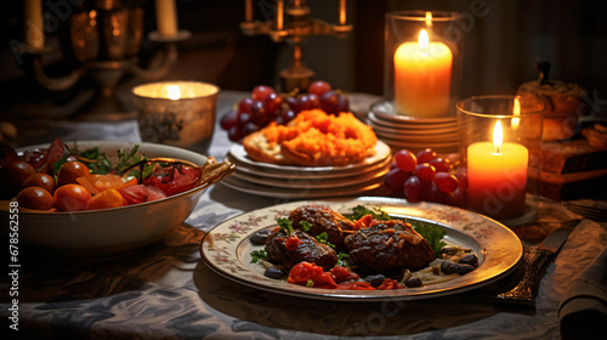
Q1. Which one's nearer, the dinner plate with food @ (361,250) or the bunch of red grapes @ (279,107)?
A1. dinner plate with food

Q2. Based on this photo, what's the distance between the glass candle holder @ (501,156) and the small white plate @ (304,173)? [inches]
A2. 8.1

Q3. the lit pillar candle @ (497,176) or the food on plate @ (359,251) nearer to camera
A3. food on plate

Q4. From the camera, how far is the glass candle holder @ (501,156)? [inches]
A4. 38.5

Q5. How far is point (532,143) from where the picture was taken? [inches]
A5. 39.1

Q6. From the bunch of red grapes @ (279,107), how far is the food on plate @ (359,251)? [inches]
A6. 15.7

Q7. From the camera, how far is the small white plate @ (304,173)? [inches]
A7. 40.7

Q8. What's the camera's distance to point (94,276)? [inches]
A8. 34.5

